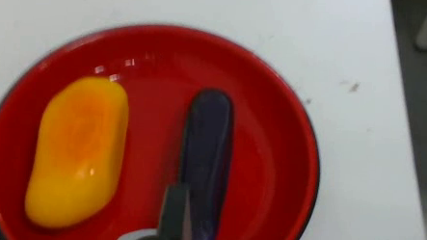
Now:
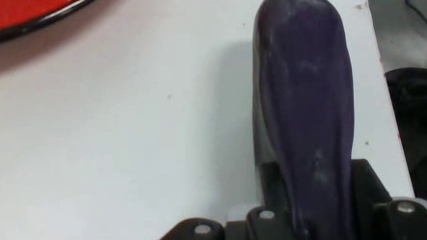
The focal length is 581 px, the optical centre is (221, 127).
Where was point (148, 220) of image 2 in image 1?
out of view
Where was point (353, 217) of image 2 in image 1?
out of view
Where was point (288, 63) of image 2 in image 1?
out of view
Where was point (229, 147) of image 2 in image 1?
out of view
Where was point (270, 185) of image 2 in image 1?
out of view
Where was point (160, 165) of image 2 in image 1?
out of view
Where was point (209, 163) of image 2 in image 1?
out of view
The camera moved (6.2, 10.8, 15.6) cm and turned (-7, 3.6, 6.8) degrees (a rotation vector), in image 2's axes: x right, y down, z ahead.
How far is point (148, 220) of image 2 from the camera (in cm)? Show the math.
Same point in image 1: out of view, so can't triangulate
Depth by eye ≈ 24.6 cm
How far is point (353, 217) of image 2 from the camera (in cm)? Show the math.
Same point in image 1: out of view, so can't triangulate
Depth by eye ≈ 17.1 cm
